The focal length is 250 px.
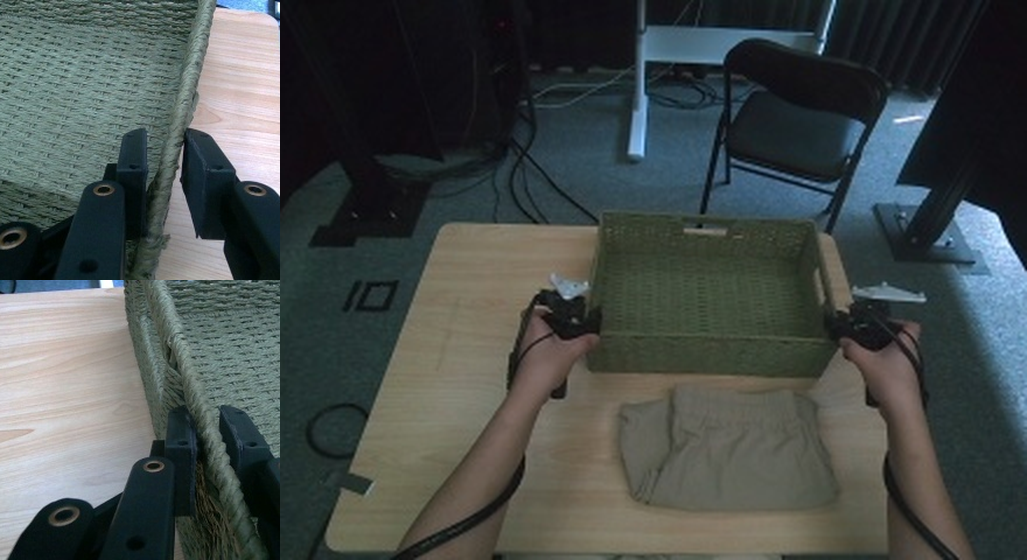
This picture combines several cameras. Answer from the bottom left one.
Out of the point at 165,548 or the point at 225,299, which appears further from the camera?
the point at 225,299

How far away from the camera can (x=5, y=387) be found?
0.787ft

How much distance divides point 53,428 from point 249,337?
206 mm

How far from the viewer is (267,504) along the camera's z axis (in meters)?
0.065

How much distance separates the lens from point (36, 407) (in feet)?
0.743

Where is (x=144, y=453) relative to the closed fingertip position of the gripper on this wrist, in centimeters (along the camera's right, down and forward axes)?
(-2.5, 1.8, 8.7)

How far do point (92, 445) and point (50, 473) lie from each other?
0.114 feet

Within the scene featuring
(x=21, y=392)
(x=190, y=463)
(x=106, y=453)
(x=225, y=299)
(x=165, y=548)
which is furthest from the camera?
(x=225, y=299)

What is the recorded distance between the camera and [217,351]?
24.0 cm

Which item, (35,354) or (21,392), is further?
(35,354)

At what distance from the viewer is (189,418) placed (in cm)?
9.4

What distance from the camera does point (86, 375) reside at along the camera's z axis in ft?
0.804

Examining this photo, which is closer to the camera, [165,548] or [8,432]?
[165,548]

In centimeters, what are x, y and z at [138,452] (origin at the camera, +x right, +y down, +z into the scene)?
(-0.1, 2.5, 19.9)

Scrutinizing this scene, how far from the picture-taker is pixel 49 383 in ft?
0.790

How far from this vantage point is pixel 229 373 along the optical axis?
0.224 m

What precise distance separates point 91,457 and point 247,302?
23.3 cm

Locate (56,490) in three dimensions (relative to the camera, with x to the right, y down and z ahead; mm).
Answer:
(-56, 49, 186)

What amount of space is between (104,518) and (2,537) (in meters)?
0.137

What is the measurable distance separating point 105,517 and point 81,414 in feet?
0.527

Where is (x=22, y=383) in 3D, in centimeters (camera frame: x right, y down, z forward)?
(-10.1, -3.2, 24.2)

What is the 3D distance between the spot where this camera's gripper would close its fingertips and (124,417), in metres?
0.115

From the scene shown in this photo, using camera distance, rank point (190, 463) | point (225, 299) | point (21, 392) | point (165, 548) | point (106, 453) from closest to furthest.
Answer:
point (165, 548), point (190, 463), point (106, 453), point (21, 392), point (225, 299)

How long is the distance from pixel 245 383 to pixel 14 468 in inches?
7.75

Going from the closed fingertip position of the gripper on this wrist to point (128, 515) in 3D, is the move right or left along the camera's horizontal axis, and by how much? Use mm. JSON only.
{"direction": "left", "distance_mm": 31}

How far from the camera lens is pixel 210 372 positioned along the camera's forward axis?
226mm

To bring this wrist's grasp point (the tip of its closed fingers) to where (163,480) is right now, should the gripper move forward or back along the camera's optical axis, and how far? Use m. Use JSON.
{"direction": "back", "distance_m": 0.043}
